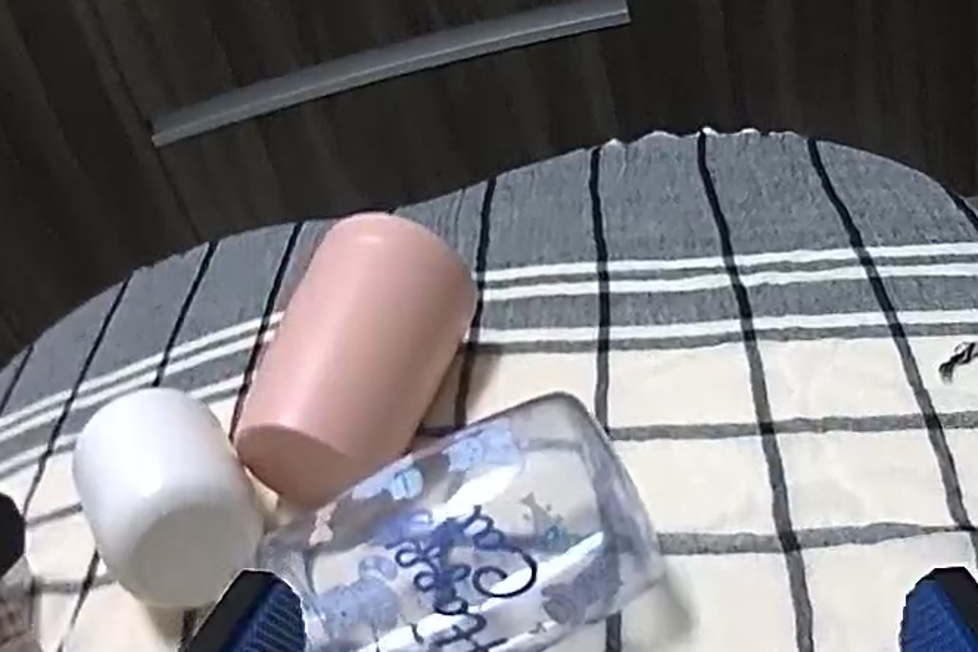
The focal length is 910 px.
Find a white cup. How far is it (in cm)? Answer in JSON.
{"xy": [165, 495], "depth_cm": 28.4}
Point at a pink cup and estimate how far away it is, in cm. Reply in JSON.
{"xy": [346, 381], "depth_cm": 32.1}
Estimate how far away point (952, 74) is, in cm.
98.8
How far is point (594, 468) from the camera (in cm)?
24.7
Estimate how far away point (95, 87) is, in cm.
94.8
